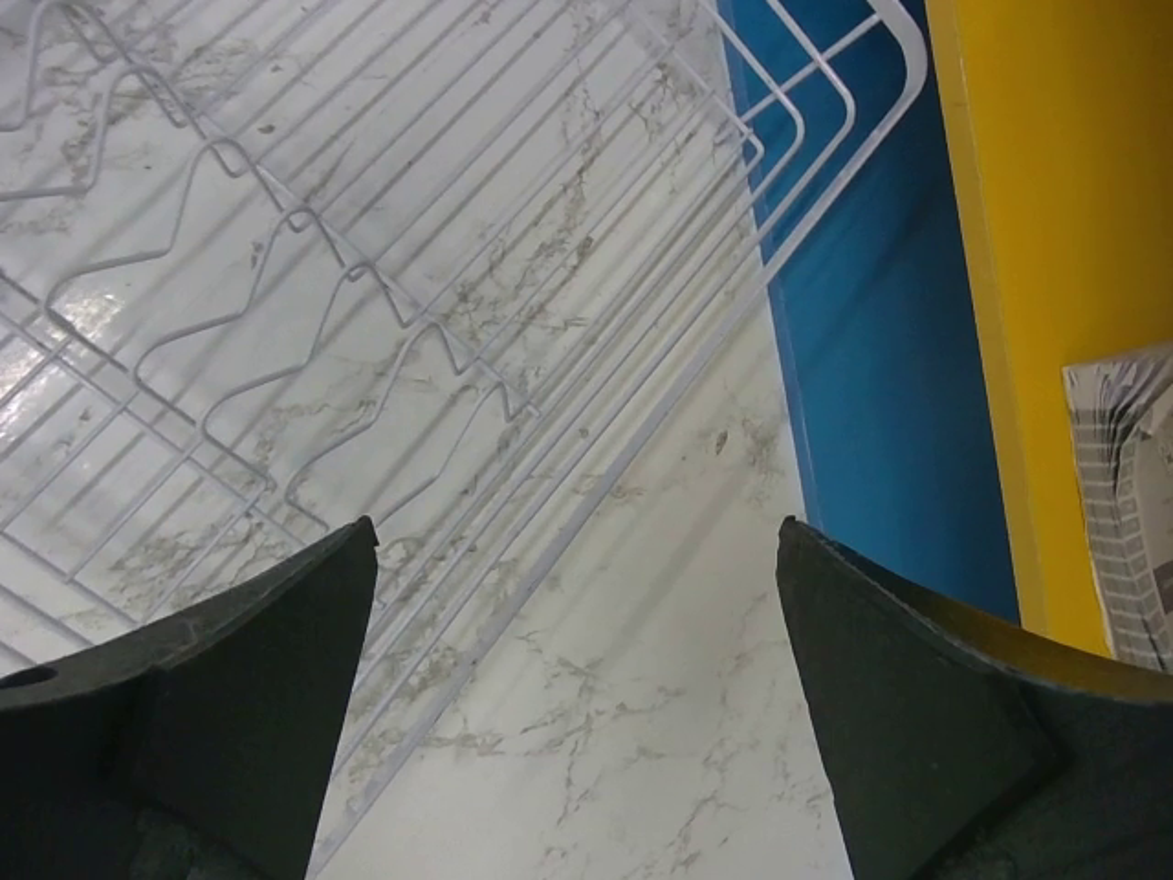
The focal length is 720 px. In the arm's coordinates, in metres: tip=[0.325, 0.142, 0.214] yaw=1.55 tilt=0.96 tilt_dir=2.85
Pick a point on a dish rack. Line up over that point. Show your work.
Dish rack: at (400, 261)
Going straight down, the gripper lands at: (426, 505)
Error right in the picture ≈ -0.013 m
Error up in the picture ≈ 0.115 m
Picture right, in the arm's axes = (cos(yaw), sin(yaw)) = (cos(1.55), sin(1.55)) = (0.021, 1.000)
Picture up, in the arm's axes = (-sin(yaw), cos(yaw)) = (-1.000, 0.021)
Move = error right × picture right + error up × picture up = -0.013 × (0.021, 1.000) + 0.115 × (-1.000, 0.021) = (-0.115, -0.011) m
New position = tip + move = (0.325, 0.142) + (-0.115, -0.011) = (0.210, 0.131) m
Distance to move = √((-0.115)² + (-0.011)²) = 0.116 m
Lined up before moving (within 0.02 m)? 0.116 ≥ 0.02, so no
